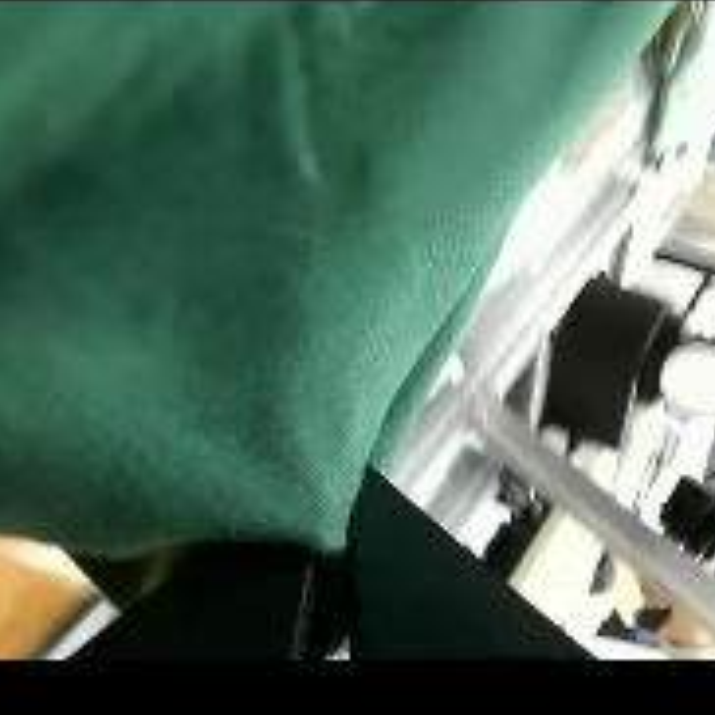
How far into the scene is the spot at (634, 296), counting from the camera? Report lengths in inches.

30.6in

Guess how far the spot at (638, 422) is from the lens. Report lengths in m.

0.825m

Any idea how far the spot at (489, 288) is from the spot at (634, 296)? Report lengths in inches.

7.6in

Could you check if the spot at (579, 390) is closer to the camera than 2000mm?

yes

